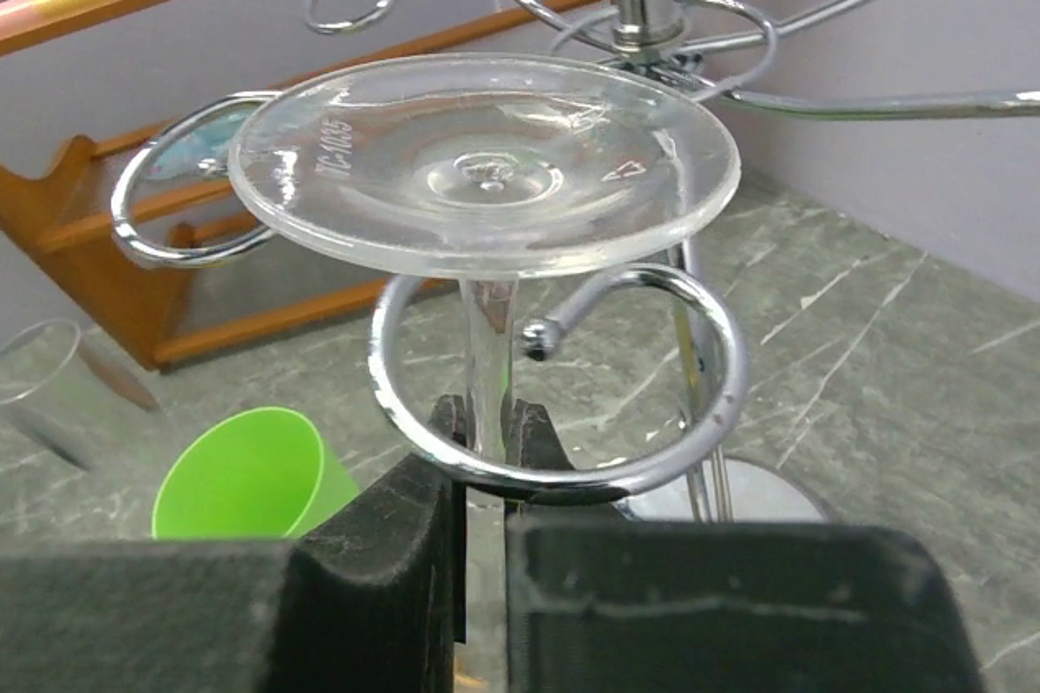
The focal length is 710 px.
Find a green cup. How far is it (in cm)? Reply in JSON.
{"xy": [259, 481], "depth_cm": 35.8}
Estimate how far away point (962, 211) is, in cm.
48.1
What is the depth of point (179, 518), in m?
0.32
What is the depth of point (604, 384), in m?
0.51
